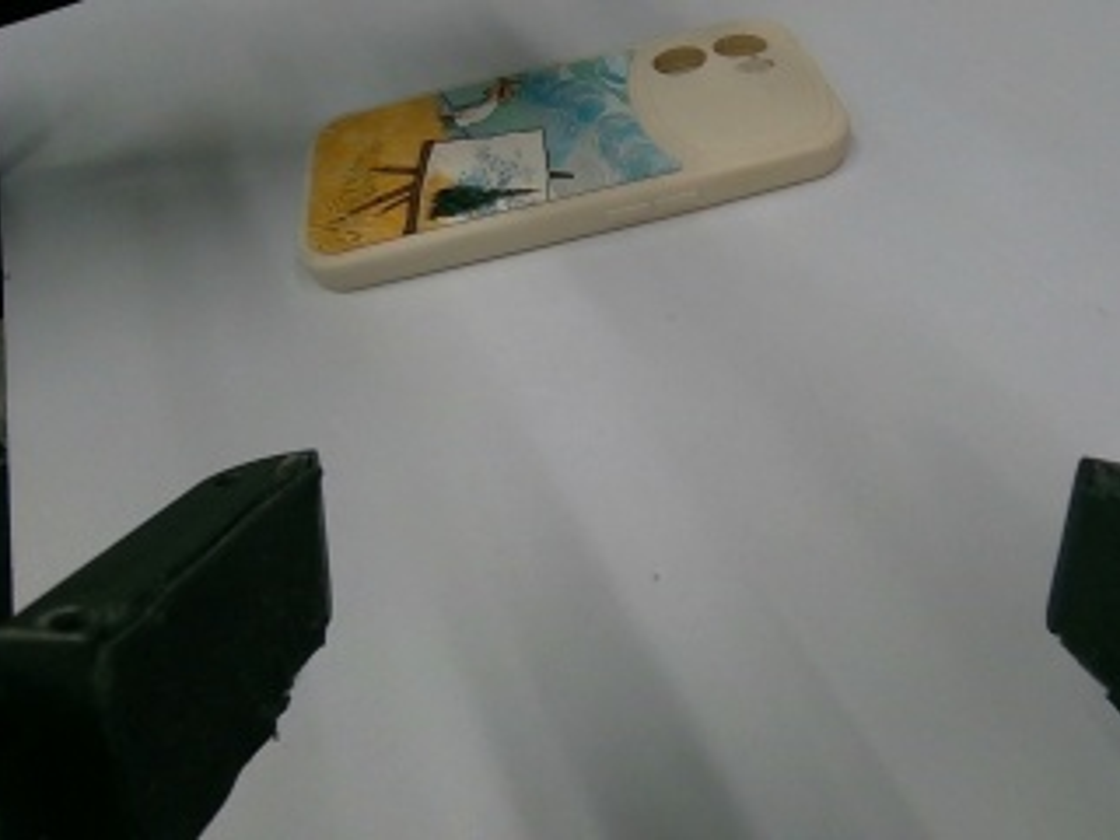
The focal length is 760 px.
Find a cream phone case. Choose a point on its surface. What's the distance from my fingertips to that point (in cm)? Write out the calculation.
Where the fingertips would meet: at (671, 464), depth ~ 11.2 cm
Cream phone case: at (582, 148), depth ~ 23.2 cm
Forward = object depth - fingertip depth = 23.2 - 11.2 = 12.0 cm
Right of the fingertips ~ -1.8 cm
Down from the fingertips ~ -8.9 cm
Straight-line distance = sqrt(forward**2 + right**2 + down**2) = sqrt(12.0**2 + (-1.8)**2 + (-8.9)**2) = 15.0 cm
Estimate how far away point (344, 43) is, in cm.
32.4
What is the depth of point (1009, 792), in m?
0.128
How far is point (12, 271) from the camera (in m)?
0.265
